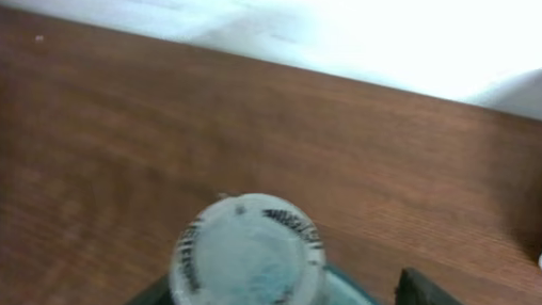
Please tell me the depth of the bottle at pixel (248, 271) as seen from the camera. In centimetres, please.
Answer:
6.8 centimetres
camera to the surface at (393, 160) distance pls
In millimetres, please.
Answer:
278 millimetres
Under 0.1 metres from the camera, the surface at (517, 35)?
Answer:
no
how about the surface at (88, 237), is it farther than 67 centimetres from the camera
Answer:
no
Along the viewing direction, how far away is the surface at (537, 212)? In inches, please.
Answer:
9.3 inches
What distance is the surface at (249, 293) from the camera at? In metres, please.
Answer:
0.066 metres
